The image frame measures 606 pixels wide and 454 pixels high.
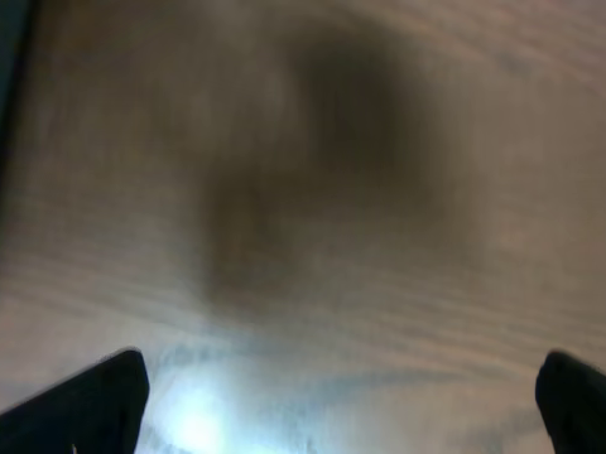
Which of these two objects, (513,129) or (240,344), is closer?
(240,344)

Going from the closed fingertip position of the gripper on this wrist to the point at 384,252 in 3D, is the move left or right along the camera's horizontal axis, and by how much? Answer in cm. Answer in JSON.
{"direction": "right", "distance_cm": 3.7}

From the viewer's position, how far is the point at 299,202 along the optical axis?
0.715 ft

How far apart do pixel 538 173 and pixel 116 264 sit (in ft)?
0.78

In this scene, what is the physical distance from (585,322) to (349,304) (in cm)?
14.4

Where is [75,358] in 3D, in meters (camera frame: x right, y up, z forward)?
(-0.106, -0.062, 0.201)

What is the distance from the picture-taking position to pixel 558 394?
8.1cm

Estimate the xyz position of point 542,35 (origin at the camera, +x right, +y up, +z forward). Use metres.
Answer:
(0.150, 0.120, 0.242)

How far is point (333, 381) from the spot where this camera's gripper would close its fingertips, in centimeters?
12.6

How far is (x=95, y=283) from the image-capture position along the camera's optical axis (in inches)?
8.07

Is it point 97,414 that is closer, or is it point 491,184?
point 97,414

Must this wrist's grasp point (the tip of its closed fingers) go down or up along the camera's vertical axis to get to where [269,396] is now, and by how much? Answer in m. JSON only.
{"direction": "down", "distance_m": 0.052}

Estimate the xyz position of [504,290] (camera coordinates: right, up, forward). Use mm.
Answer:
(115, -37, 225)

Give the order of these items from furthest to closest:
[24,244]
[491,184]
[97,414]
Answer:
[491,184] → [24,244] → [97,414]

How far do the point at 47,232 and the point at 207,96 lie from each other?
10.1 cm

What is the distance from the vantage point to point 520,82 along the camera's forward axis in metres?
0.24

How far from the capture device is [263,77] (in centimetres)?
22.2

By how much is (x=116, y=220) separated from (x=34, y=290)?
4.8 cm

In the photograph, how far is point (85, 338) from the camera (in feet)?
0.67

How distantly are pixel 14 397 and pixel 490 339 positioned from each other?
9.38 inches

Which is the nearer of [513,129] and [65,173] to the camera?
[65,173]

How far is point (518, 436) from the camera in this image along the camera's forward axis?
0.22 m

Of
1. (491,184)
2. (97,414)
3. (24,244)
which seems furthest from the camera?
(491,184)

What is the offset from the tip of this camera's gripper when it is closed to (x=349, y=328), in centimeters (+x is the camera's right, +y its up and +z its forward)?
(1.7, -2.0, 12.0)

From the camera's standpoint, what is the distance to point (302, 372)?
211 millimetres

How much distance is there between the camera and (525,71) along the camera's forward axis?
0.24 metres

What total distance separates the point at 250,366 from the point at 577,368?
0.16 m
